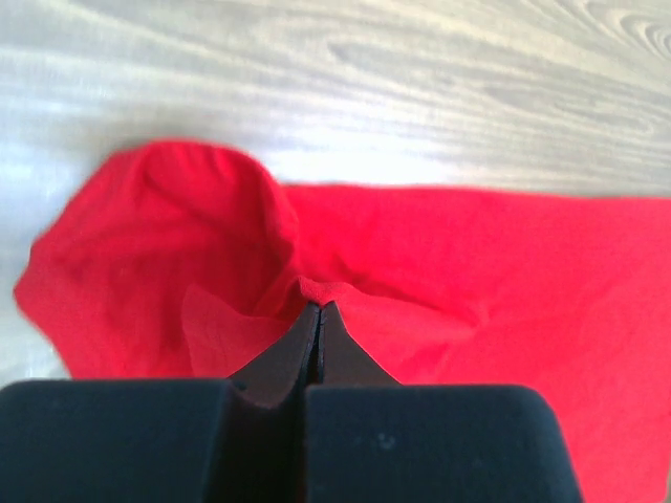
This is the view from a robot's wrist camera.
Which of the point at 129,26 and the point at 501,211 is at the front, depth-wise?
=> point at 129,26
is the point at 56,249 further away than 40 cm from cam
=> Nope
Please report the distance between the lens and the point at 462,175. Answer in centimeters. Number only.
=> 28.0
